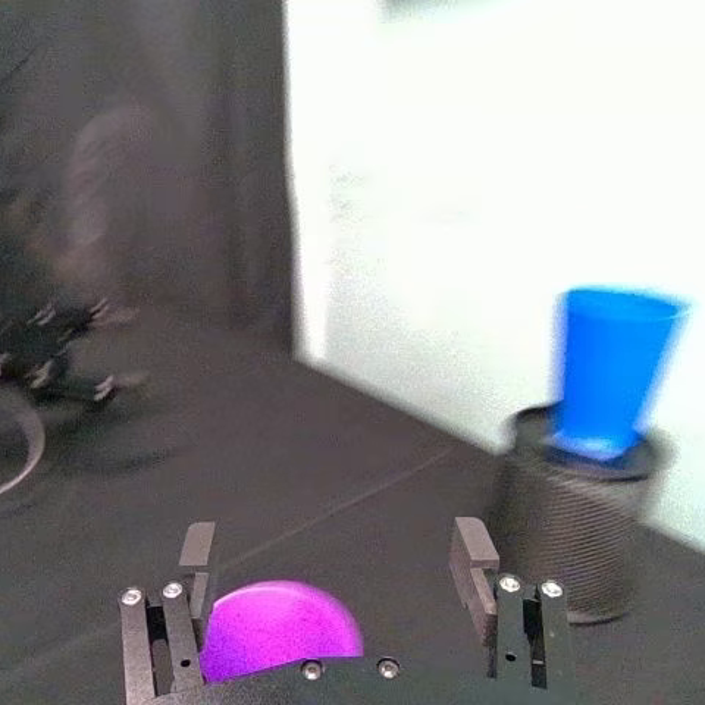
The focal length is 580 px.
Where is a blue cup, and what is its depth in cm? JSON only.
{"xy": [619, 331], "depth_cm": 29.0}
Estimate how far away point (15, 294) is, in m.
0.832
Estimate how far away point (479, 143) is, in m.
0.759
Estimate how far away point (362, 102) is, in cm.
92.4
